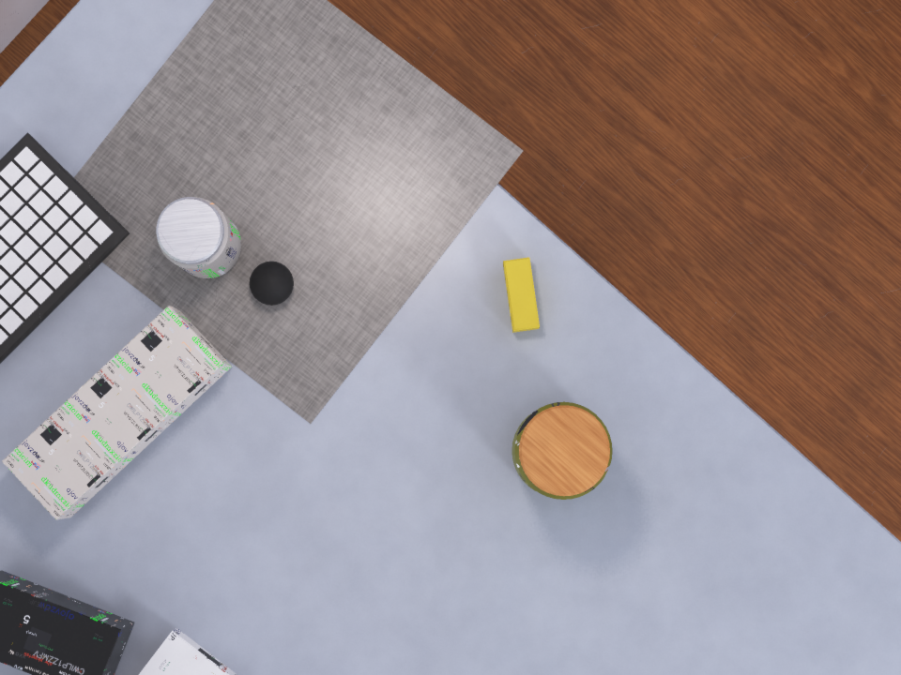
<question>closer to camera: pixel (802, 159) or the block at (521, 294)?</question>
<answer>the block at (521, 294)</answer>
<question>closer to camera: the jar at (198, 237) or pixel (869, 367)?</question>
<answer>the jar at (198, 237)</answer>
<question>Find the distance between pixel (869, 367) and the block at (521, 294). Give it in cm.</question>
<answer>97 cm</answer>
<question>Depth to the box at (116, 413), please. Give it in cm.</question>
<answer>177 cm</answer>
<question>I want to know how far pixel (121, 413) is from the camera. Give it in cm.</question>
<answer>177 cm</answer>
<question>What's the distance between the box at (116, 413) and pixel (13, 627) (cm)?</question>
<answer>20 cm</answer>
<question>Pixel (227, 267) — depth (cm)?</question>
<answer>182 cm</answer>
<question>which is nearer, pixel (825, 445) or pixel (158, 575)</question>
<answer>pixel (158, 575)</answer>
